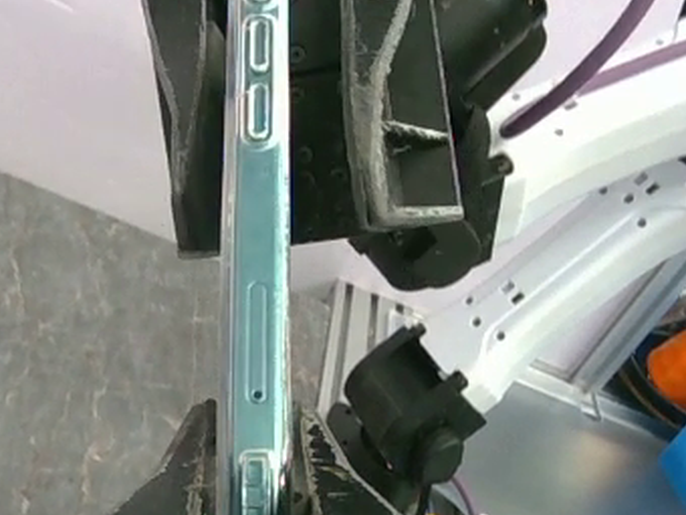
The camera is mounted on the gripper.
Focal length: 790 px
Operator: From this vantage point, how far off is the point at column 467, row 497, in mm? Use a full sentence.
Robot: The distance between the lens and the point at column 467, row 497 is 649 millimetres.
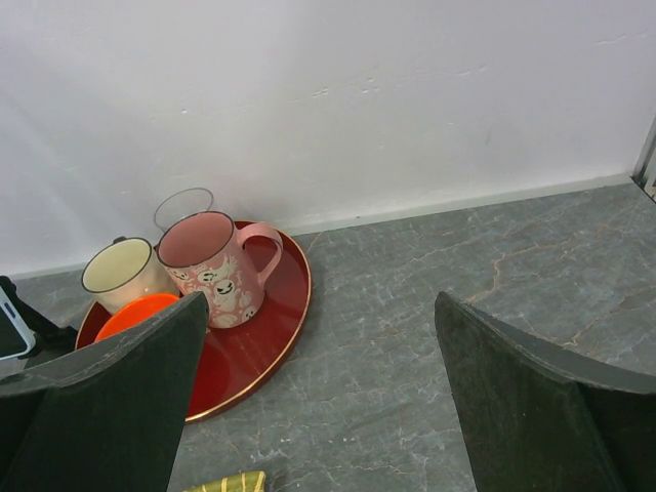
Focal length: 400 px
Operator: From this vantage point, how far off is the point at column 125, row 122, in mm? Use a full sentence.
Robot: The distance between the lens and the point at column 125, row 122 is 501 millimetres.
